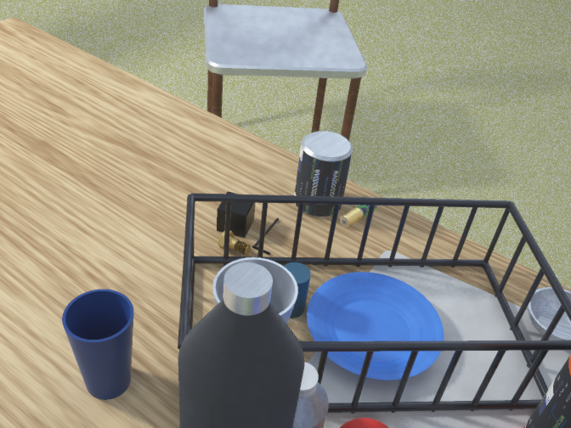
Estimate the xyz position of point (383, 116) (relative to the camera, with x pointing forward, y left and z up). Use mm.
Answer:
(2383, -382, 379)

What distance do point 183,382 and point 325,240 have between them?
49.2 centimetres

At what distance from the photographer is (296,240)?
0.800 meters

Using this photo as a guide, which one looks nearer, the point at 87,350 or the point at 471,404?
the point at 87,350

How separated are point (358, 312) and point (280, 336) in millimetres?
388

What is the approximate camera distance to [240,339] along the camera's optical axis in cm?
38.2

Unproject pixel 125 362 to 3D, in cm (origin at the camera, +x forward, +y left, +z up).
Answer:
(62.2, 16.3, -15.1)

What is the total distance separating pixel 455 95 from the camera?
257.5cm

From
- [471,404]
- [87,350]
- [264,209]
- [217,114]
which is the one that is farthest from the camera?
[217,114]

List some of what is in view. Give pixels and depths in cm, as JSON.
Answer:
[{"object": "cube", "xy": [238, 216], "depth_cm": 84.1}, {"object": "bolt", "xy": [234, 244], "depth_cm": 82.7}, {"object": "can", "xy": [323, 170], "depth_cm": 85.4}, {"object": "plate", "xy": [374, 319], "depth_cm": 76.5}]

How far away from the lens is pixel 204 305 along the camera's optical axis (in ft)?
2.502

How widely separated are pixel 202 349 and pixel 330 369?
13.40 inches

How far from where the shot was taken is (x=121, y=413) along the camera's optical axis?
2.096ft

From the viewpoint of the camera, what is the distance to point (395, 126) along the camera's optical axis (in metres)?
2.338

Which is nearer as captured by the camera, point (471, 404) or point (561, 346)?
point (561, 346)

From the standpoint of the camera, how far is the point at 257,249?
33.29 inches

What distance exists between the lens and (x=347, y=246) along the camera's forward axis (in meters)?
0.871

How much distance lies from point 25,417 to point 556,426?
518 millimetres
